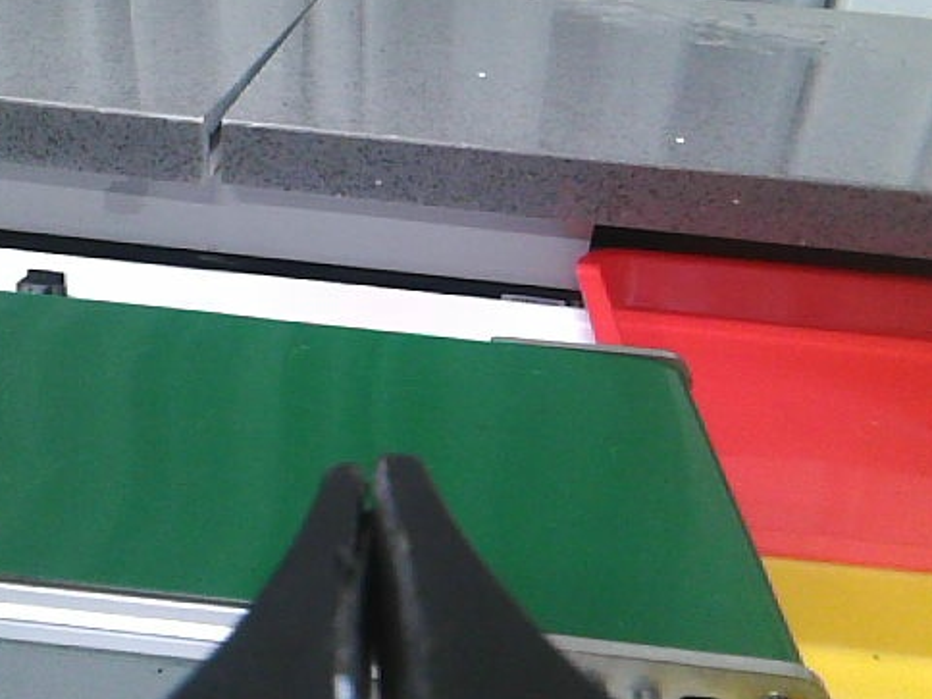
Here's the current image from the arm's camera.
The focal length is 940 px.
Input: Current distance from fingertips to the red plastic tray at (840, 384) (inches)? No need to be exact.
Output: 17 inches
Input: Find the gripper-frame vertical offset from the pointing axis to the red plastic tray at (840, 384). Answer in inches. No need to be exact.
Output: down by 6 inches
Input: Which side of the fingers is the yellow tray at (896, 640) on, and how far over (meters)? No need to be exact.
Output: right by 0.18 meters
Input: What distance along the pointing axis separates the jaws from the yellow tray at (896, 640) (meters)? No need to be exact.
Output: 0.16 meters
